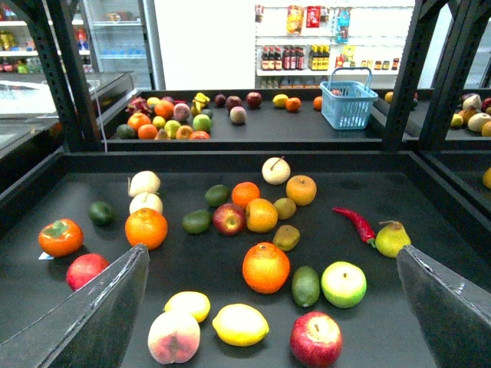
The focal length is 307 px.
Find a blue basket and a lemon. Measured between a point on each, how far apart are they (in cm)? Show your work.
Blue basket: pixel (348, 103), depth ≈ 139.2 cm
Lemon: pixel (240, 324), depth ≈ 50.5 cm
Gap in the image plane ≈ 77.7 cm
Depth gap = 139.2 - 50.5 = 88.7 cm
Straight-line distance = √(gap in the image plane² + depth gap²) = √(77.7² + 88.7²) = 117.9 cm
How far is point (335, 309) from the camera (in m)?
0.583
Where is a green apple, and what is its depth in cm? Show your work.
Pixel: (343, 283)
Opposite edges: (330, 303), (355, 265)
Span in the image = √((355 - 330)² + (303 - 265)²) = 45 px
Actual span ≈ 8.6 cm
Distance = focal length · actual span / span in the image = 307 · 8.6 / 45 = 58.7 cm
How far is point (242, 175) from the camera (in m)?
1.043
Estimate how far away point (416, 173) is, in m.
0.980
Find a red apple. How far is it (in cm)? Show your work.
Pixel: (315, 338)
Opposite edges: (291, 333), (341, 346)
Span in the image = √((341 - 291)² + (346 - 333)²) = 52 px
Actual span ≈ 7.9 cm
Distance = focal length · actual span / span in the image = 307 · 7.9 / 52 = 46.6 cm
